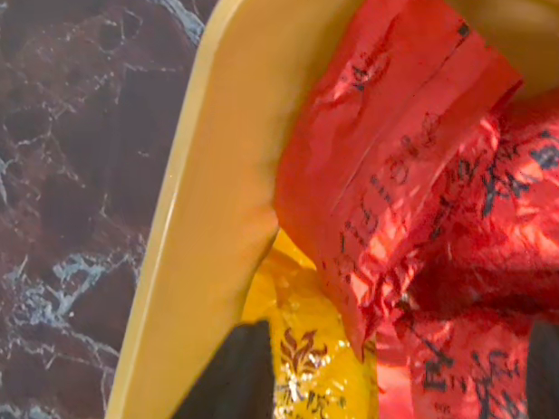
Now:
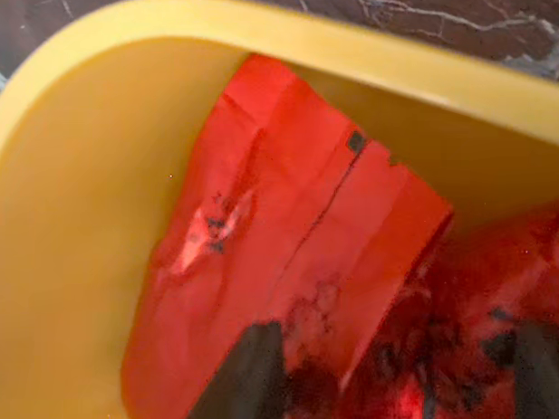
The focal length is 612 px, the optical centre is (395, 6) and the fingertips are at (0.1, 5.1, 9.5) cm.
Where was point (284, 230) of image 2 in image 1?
[407, 79]
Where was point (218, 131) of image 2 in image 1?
[367, 14]
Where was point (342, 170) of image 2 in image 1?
[451, 46]
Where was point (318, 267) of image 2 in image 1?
[427, 104]
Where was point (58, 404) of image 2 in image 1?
[232, 201]
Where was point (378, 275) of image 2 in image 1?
[466, 113]
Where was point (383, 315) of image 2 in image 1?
[466, 139]
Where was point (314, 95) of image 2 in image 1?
out of view
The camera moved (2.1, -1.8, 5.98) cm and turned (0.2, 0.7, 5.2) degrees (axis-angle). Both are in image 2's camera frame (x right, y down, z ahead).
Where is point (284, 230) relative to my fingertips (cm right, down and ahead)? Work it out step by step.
Match in image 1: (407, 79)
Lens distortion: small
Without the rotation = (407, 79) rotated by (-0.2, -0.7, -5.2) degrees = (406, 80)
Parallax in y = 80 - 230 = -150 px
Pixels from centre = 80 - 6 = 74 px
Depth = (focal length * move down - pixels from centre * move ahead) / parallax = (612 * (-1.8) - 74 * 5.98) / (-150) = (-1101.6 - 442.52) / (-150) = -1544.12 / (-150) = 10.3 cm
Right of the camera: about -1.9 cm
Down from the camera: about 3.5 cm
From the fingertips = (right, down, depth) - fingertips = (-1.9, 3.5, 10.3) - (0.1, 5.1, 9.5) = (-2.0, -1.6, 0.8) cm
Is that point where the fingertips would close? maybe
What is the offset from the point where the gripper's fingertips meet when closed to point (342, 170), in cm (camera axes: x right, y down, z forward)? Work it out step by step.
Match in image 1: (451, 46)
Lens distortion: small
Without the rotation = (451, 46) rotated by (-0.2, -0.7, -5.2) degrees = (447, 43)
Parallax in y = 43 - 170 = -127 px
Pixels from centre = 43 - 6 = 37 px
Depth = (focal length * move down - pixels from centre * move ahead) / parallax = (612 * (-1.8) - 37 * 5.98) / (-127) = (-1101.6 - 221.26) / (-127) = -1322.86 / (-127) = 10.4 cm
Right of the camera: about -0.9 cm
Down from the camera: about 2.6 cm
From the fingertips = (right, down, depth) - fingertips = (-0.9, 2.6, 10.4) - (0.1, 5.1, 9.5) = (-1.0, -2.5, 0.9) cm
Is that point where the fingertips would close? no
